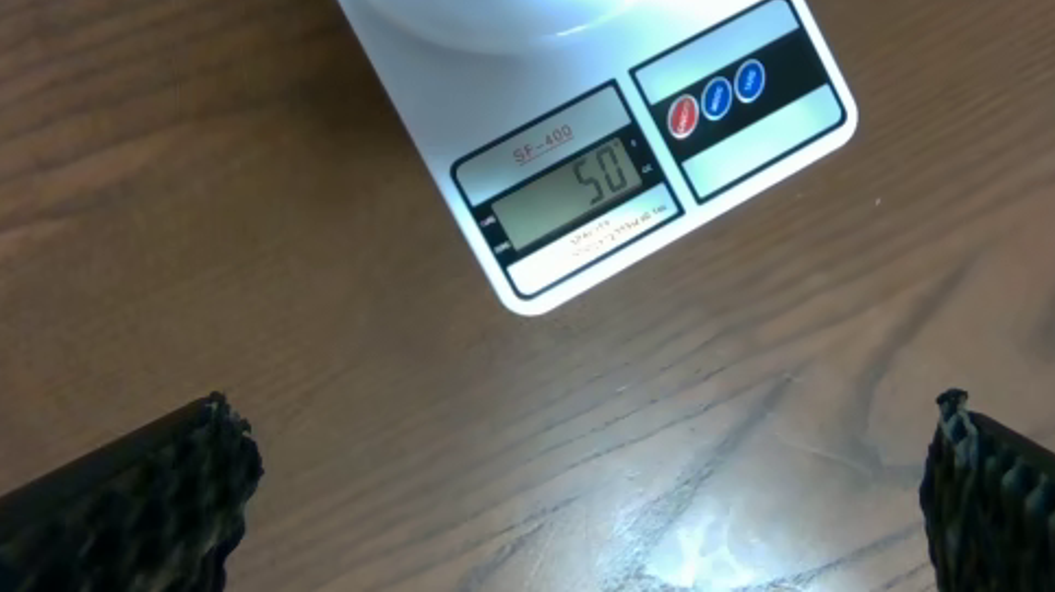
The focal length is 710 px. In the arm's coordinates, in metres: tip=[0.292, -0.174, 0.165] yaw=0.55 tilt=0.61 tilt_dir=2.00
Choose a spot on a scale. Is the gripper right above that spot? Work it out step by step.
Scale: pixel (612, 77)
Going straight down, the gripper lands at: (553, 356)
Offset right in the picture ~ 0.019 m
Offset up in the picture ~ 0.101 m
Picture right, in the arm's axes = (cos(yaw), sin(yaw)) = (cos(0.55), sin(0.55)) = (0.853, 0.523)
Picture up, in the arm's axes = (-sin(yaw), cos(yaw)) = (-0.523, 0.853)
Move = offset right * picture right + offset up * picture up = 0.019 * (0.853, 0.523) + 0.101 * (-0.523, 0.853) = (-0.037, 0.096) m
New position = tip + move = (0.292, -0.174) + (-0.037, 0.096) = (0.255, -0.078) m
Length of the move = sqrt((-0.037)**2 + 0.096**2) = 0.103 m
Lined up (within 0.02 m)? 0.103 >= 0.02, so no
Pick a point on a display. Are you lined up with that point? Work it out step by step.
Display: pixel (597, 178)
Going straight down, the gripper lands at: (553, 356)
Offset right in the picture ~ 0.014 m
Offset up in the picture ~ 0.065 m
Picture right, in the arm's axes = (cos(yaw), sin(yaw)) = (cos(0.55), sin(0.55)) = (0.853, 0.523)
Picture up, in the arm's axes = (-sin(yaw), cos(yaw)) = (-0.523, 0.853)
Move = offset right * picture right + offset up * picture up = 0.014 * (0.853, 0.523) + 0.065 * (-0.523, 0.853) = (-0.022, 0.063) m
New position = tip + move = (0.292, -0.174) + (-0.022, 0.063) = (0.270, -0.111) m
Length of the move = sqrt((-0.022)**2 + 0.063**2) = 0.067 m
Lined up (within 0.02 m)? 0.067 >= 0.02, so no
